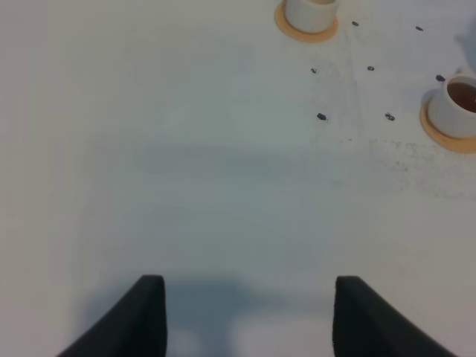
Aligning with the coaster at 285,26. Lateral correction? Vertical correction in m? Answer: 0.045 m right, 0.038 m up
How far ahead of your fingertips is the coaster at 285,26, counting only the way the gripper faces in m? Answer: 0.406 m
